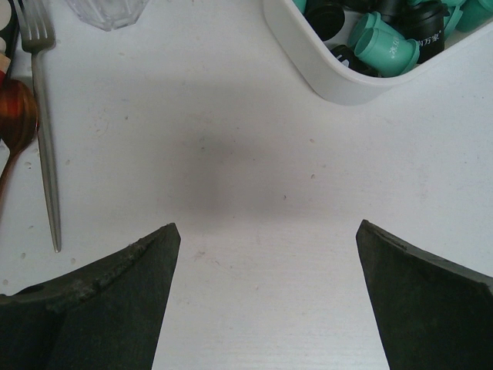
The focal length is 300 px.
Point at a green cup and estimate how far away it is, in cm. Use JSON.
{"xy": [393, 55], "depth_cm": 23.4}
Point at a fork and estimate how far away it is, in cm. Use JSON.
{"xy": [35, 25], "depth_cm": 25.6}
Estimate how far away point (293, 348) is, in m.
0.237
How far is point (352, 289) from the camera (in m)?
0.249
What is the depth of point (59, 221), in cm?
23.6
